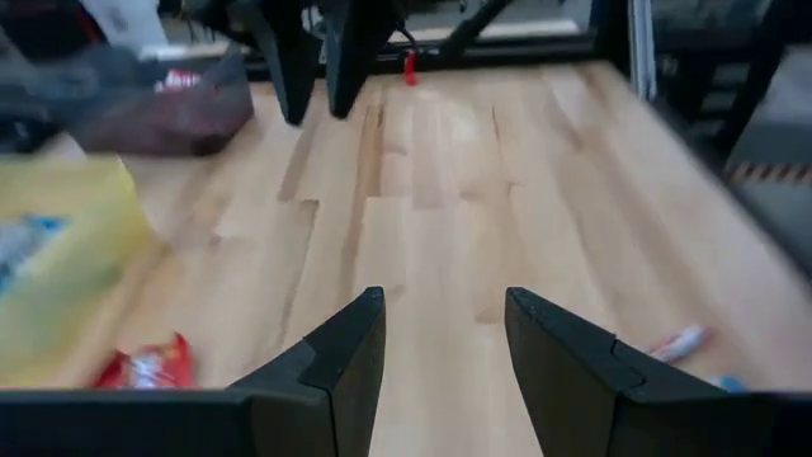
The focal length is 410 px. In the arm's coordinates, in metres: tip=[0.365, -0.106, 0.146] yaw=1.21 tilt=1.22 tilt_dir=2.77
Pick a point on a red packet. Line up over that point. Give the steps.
Red packet: pixel (156, 368)
Spot straight below the gripper: below the image
Error right in the image ≈ -0.170 m
Error up in the image ≈ 0.069 m
Image right, in the arm's axes = (cos(yaw), sin(yaw)) = (cos(1.21), sin(1.21)) = (0.353, 0.936)
Image up, in the arm's axes = (-sin(yaw), cos(yaw)) = (-0.936, 0.353)
Move = error right · image right + error up · image up = -0.170 · (0.353, 0.936) + 0.069 · (-0.936, 0.353) = (-0.125, -0.135) m
New position = tip + move = (0.365, -0.106) + (-0.125, -0.135) = (0.240, -0.241) m
Distance to move = √((-0.125)² + (-0.135)²) = 0.184 m
Already lined up (within 0.02 m)? 0.184 ≥ 0.02, so no
